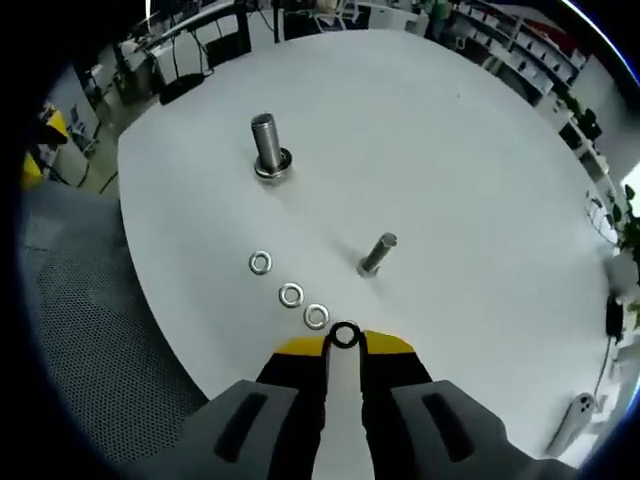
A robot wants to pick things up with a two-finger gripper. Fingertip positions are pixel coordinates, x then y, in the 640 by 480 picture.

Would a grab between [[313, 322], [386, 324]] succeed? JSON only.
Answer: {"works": false, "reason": "misses"}

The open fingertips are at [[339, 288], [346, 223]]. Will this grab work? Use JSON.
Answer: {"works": false, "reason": "misses"}

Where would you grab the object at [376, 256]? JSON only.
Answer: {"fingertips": [[340, 266], [409, 251]]}

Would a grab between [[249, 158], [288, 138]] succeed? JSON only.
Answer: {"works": true}

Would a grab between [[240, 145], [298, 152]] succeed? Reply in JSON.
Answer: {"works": true}

